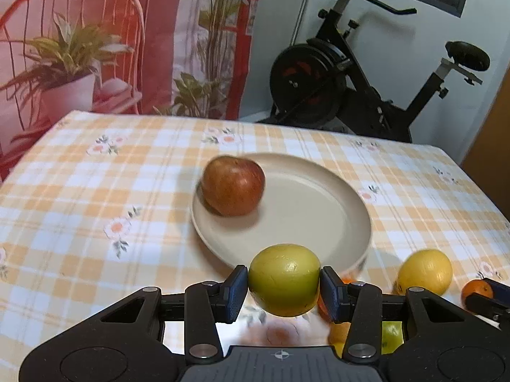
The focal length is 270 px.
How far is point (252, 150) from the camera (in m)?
0.407
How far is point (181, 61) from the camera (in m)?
0.676
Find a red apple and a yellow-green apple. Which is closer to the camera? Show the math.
Red apple: pixel (233, 200), depth ≈ 25.7 cm
Yellow-green apple: pixel (284, 279), depth ≈ 13.8 cm
Depths: 13.8 < 25.7
Closer: yellow-green apple
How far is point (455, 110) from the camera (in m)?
1.139
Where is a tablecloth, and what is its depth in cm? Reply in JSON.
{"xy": [90, 216], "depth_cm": 24.8}
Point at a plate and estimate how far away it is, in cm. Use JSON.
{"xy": [324, 216], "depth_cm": 31.7}
